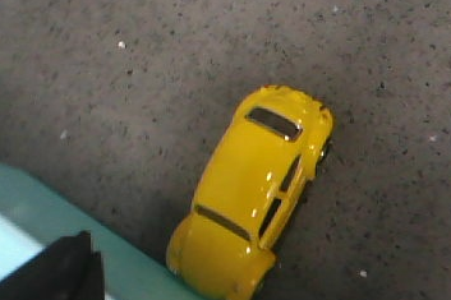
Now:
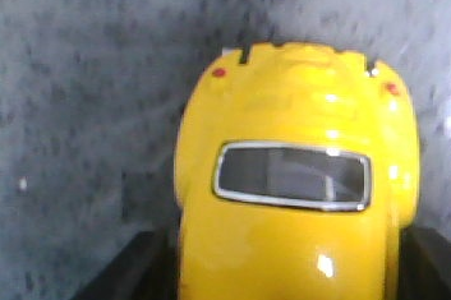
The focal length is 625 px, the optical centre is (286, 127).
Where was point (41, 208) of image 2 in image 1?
[180, 120]
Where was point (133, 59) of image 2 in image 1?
[237, 67]
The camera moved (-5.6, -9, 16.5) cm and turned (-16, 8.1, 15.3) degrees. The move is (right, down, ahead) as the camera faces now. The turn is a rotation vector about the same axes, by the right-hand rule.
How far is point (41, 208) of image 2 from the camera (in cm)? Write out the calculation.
In image 1: (180, 120)
Lens distortion: small
With the camera's turn undone = (180, 120) rotated by (16, -8.1, -15.3) degrees = (59, -18)
Disparity in y = -18 - 208 = -226 px
Pixels from centre = -18 - 127 = -145 px
Depth = (focal length × move down - pixels from centre × move ahead) / disparity = (625 × (-9) - (-145) × 16.5) / (-226) = (-5625 - (-2392.5)) / (-226) = -3232.5 / (-226) = 14.3 cm
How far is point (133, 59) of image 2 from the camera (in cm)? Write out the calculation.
In image 1: (237, 67)
Lens distortion: small
With the camera's turn undone = (237, 67) rotated by (16, -8.1, -15.3) degrees = (100, -91)
Disparity in y = -91 - 59 = -150 px
Pixels from centre = -91 - 127 = -218 px
Depth = (focal length × move down - pixels from centre × move ahead) / disparity = (625 × (-9) - (-218) × 16.5) / (-150) = (-5625 - (-3597)) / (-150) = -2028 / (-150) = 13.5 cm
